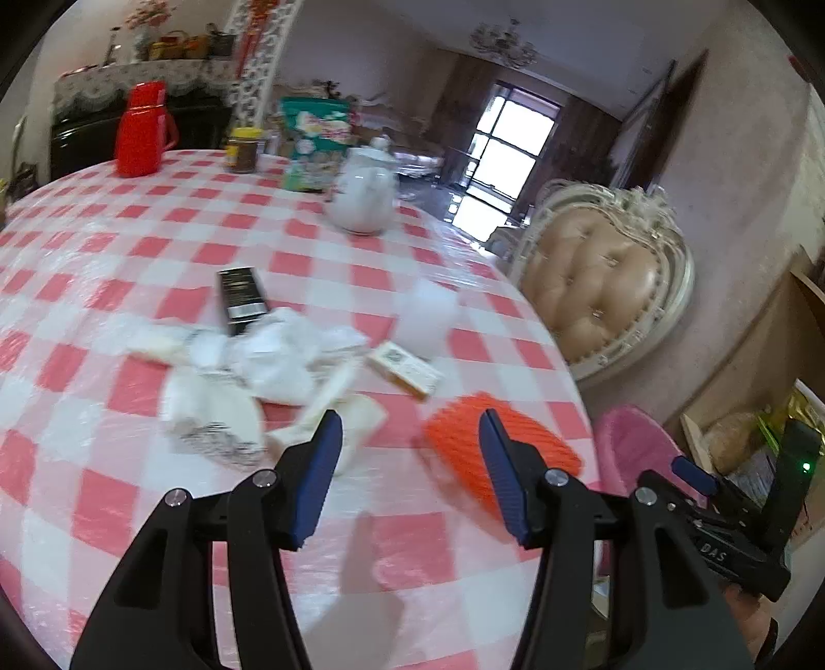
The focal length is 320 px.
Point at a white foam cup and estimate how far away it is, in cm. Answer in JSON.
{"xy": [425, 321], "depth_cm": 30.7}
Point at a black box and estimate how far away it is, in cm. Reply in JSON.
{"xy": [242, 300], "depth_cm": 25.7}
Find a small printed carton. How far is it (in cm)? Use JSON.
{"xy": [407, 369], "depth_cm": 30.0}
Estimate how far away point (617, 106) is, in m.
2.75
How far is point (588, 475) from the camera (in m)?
0.29
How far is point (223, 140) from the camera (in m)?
1.91
